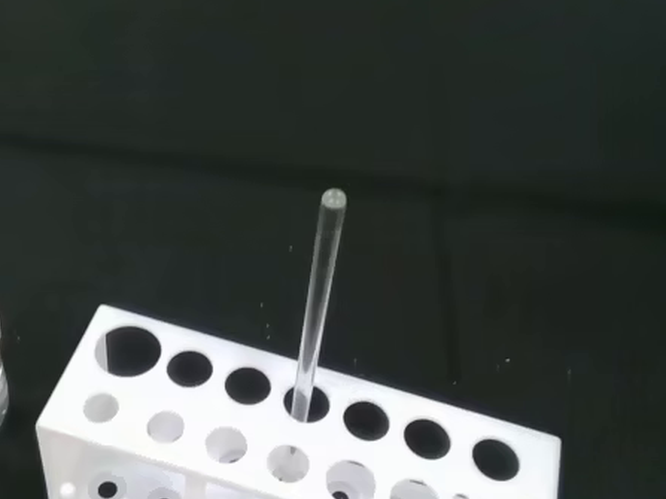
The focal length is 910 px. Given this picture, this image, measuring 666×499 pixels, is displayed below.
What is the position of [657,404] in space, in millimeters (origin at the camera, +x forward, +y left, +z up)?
(557, -192, -92)

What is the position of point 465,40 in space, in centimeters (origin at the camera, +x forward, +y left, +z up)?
(77.1, -11.1, 17.6)

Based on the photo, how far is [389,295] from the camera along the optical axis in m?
0.580

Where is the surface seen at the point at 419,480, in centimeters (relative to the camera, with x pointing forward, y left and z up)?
(40.3, -3.7, -10.1)

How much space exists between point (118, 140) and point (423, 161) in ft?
0.724

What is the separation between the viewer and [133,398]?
40.7 centimetres

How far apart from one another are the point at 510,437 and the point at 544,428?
0.119 metres

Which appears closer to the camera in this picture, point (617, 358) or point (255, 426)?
point (255, 426)

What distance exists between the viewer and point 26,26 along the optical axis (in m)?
0.707

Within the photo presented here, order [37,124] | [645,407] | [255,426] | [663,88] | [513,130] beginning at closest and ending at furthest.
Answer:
[255,426] → [645,407] → [37,124] → [513,130] → [663,88]

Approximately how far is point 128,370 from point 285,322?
11.9 cm

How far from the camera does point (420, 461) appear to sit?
0.407m

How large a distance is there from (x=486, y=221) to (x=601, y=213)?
85mm

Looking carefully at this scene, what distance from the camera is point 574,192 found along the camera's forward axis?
66.7 centimetres

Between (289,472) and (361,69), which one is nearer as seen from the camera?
(289,472)

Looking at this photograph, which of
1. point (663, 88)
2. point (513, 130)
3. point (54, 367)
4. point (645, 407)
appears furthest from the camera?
point (663, 88)

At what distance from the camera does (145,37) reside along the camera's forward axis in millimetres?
717

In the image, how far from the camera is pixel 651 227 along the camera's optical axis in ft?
2.150

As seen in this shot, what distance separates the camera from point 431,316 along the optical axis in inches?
22.62

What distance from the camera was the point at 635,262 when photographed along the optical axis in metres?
0.630

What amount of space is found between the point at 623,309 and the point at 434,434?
0.741 ft

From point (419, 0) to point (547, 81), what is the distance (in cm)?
13.8
